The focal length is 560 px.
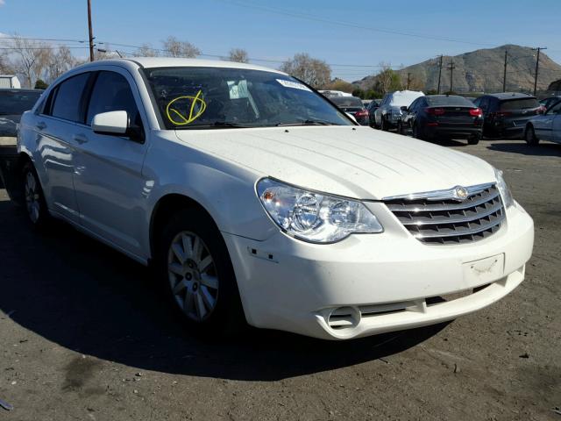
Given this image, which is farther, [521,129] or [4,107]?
[521,129]

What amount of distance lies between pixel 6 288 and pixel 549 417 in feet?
12.2

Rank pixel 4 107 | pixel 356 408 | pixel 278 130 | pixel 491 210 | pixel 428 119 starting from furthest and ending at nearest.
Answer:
pixel 428 119, pixel 4 107, pixel 278 130, pixel 491 210, pixel 356 408

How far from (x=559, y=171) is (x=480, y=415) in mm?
9355

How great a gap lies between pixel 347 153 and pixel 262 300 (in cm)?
107

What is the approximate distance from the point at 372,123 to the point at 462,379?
21928 millimetres

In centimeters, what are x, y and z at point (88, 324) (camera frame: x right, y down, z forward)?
(-122, 72, 357)

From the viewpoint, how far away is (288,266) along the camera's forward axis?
2.64 metres

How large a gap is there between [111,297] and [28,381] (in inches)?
45.8

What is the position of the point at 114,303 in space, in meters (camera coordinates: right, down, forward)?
(-1.15, 0.65, 3.92)

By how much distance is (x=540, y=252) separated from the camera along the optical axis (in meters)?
5.15

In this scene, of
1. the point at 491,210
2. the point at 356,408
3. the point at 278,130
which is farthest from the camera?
the point at 278,130

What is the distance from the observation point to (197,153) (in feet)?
10.5

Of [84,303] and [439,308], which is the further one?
[84,303]

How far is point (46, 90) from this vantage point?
5566 mm

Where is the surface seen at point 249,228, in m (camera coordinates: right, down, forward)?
(-0.15, 0.09, 2.78)

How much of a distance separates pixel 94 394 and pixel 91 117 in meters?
2.44

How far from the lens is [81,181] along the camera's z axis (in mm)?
4379

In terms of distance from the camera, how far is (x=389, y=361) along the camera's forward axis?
10.2 feet

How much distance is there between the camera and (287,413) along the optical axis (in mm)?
2604

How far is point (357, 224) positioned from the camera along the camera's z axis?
8.98ft

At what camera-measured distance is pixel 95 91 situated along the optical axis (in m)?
4.57

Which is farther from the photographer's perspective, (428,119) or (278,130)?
(428,119)
